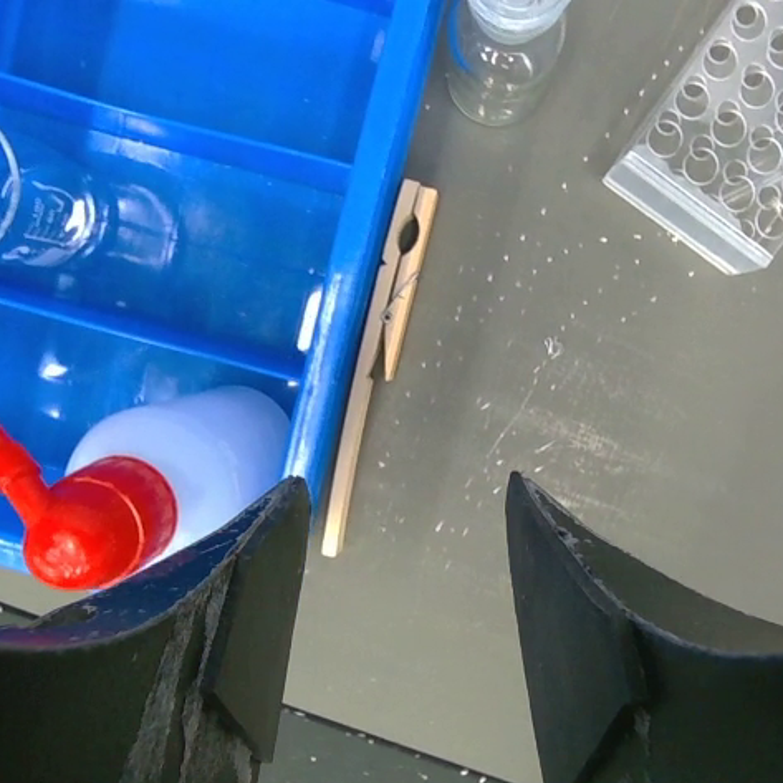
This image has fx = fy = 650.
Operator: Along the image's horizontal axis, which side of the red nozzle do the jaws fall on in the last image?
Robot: right
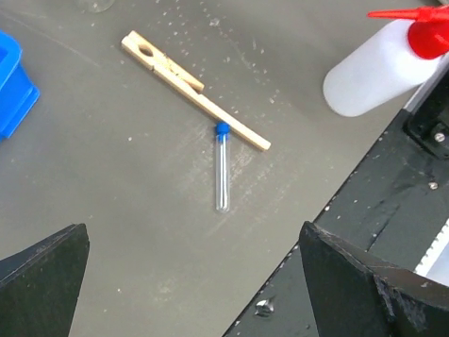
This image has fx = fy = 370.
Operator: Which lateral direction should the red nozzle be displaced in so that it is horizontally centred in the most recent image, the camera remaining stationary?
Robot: left
